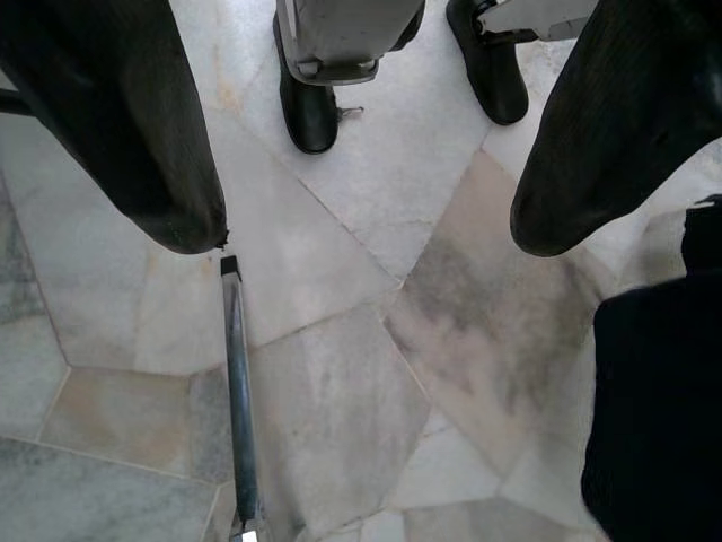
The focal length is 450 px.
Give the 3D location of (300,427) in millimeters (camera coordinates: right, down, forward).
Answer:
(-83, 207, 630)

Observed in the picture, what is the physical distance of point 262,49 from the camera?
1.895 ft

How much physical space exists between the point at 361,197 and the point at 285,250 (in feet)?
0.413

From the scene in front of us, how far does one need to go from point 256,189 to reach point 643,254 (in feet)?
1.917

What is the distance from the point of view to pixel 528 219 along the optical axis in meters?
0.095

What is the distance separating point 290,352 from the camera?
618mm

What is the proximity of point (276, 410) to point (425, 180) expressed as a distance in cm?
38.2

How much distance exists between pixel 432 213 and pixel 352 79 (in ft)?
1.050

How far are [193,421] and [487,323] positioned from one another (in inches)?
17.23

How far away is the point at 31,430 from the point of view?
58.4 centimetres

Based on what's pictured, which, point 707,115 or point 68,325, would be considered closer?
point 707,115

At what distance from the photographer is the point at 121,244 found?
0.580m

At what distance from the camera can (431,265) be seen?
2.087ft

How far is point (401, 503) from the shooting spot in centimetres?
66.5

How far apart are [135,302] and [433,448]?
468 millimetres

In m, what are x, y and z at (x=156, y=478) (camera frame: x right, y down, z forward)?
(-0.279, 0.272, 0.611)

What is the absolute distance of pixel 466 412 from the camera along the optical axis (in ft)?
2.189

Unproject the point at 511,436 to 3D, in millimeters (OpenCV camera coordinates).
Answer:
(233, 239, 683)

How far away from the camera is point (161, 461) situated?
2.001ft

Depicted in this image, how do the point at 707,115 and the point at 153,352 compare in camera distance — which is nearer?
the point at 707,115
